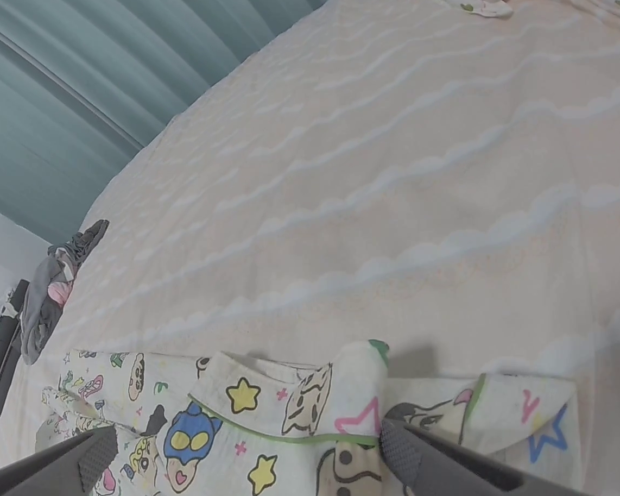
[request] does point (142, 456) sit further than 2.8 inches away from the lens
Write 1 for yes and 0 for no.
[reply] 1
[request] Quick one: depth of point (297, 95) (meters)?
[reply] Approx. 0.423 meters.
